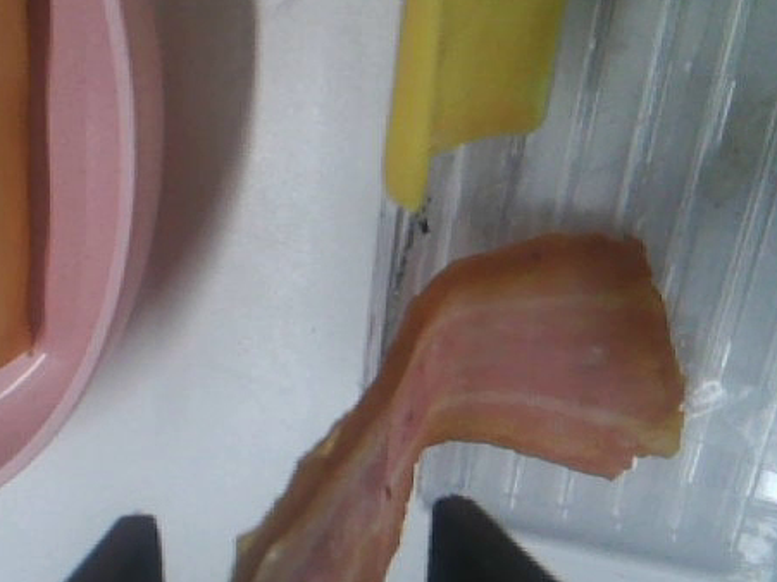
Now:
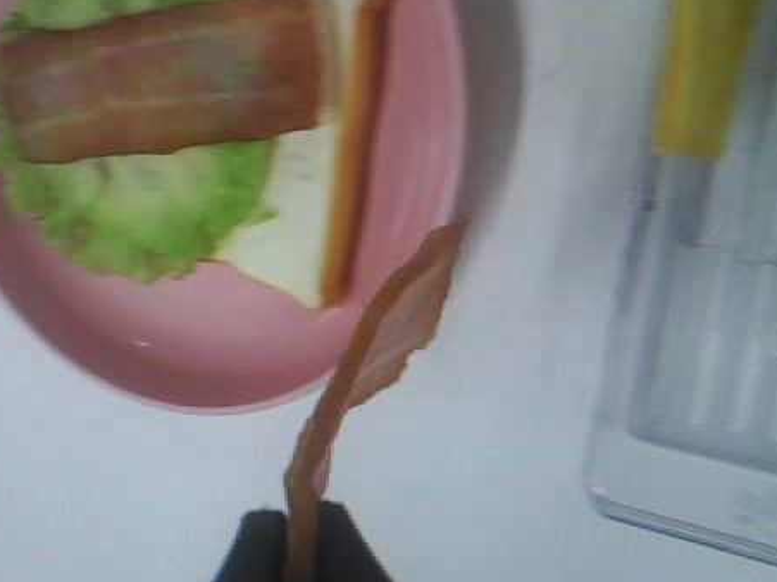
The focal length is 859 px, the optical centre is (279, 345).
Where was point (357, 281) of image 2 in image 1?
[47, 319]
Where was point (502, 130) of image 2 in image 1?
[223, 94]
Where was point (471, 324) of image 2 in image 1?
[215, 371]
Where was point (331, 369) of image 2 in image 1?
[9, 463]
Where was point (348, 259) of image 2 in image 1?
[26, 293]
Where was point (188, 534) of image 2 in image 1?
out of view
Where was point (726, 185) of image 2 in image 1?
[536, 171]
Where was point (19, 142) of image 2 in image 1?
out of view
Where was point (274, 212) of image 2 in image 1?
out of view
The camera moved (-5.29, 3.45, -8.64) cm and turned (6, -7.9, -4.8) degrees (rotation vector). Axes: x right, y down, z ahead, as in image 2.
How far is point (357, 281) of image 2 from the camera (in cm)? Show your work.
Match in image 1: (47, 319)
Lens distortion: small
With the camera's turn undone = (47, 319) rotated by (-6, 7.9, 4.8) degrees = (169, 395)
Shift in x = 169 - 357 = -188 px
Pixels from centre = 169 - 279 = -110 px
Depth = (focal length * move right - pixels from centre * move ahead) / shift = (859 * (-5.29) - (-110) * (-8.64)) / (-188) = (-4544.11 - 950.4) / (-188) = -5494.51 / (-188) = 29.2 cm
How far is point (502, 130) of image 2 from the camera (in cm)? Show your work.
Match in image 1: (223, 94)
Lens distortion: small
With the camera's turn undone = (223, 94) rotated by (-6, 7.9, 4.8) degrees = (359, 190)
Shift in x = 359 - 502 = -143 px
Pixels from centre = 359 - 279 = 80 px
Depth = (focal length * move right - pixels from centre * move ahead) / shift = (859 * (-5.29) - 80 * (-8.64)) / (-143) = (-4544.11 - (-691.2)) / (-143) = -3852.91 / (-143) = 26.9 cm
